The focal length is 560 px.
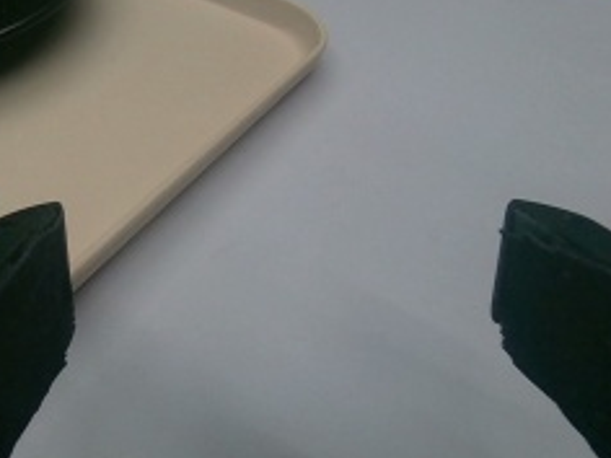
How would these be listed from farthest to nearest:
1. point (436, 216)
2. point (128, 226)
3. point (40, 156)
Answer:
point (436, 216) > point (40, 156) > point (128, 226)

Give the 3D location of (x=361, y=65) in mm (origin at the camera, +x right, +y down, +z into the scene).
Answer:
(25, -74, 258)

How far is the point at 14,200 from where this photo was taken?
159 mm

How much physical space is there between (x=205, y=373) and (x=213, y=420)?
0.039ft

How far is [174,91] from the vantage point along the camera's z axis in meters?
0.211

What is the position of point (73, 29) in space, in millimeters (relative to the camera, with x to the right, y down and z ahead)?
(-98, -85, 225)

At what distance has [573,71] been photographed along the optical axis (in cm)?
29.3

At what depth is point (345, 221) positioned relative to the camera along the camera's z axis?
0.188m

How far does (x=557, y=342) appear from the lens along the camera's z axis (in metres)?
0.088

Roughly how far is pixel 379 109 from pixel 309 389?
0.430 feet

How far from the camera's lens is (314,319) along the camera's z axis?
0.522 feet

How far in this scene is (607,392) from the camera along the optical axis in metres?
0.081

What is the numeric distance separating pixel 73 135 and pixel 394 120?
4.96 inches

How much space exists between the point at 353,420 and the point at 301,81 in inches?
5.78

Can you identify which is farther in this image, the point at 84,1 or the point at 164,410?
the point at 84,1

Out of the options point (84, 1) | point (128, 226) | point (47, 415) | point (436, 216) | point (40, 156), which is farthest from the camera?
point (84, 1)

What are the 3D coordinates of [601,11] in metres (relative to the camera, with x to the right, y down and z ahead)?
(0.175, -0.130, 0.350)

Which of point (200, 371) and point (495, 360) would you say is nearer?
point (200, 371)

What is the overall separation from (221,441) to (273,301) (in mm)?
42

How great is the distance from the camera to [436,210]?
0.661ft

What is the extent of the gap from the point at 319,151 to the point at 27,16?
116 millimetres

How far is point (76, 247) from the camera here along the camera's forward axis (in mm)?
154

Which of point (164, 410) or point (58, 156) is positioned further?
point (58, 156)
